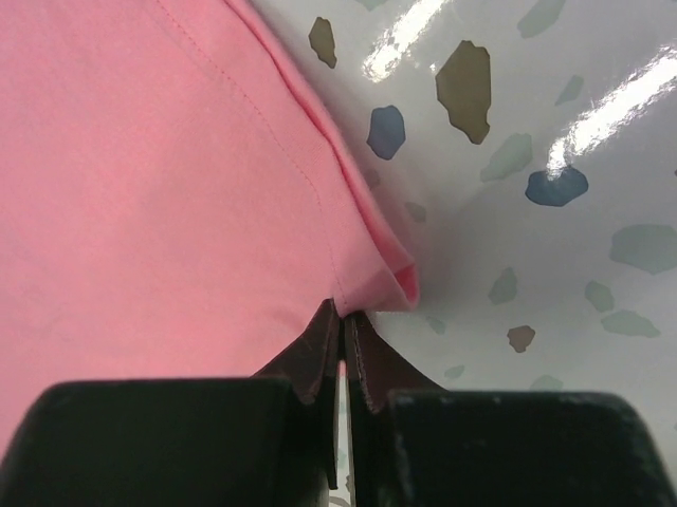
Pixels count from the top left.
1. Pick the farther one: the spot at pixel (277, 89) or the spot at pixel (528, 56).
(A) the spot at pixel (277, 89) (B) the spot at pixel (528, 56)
A
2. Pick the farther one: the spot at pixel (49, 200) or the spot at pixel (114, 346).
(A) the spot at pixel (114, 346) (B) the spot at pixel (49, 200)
A
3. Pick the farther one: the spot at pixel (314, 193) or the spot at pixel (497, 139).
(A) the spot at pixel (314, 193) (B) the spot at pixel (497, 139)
A
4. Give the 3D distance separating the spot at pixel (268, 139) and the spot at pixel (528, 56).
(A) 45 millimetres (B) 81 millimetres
B
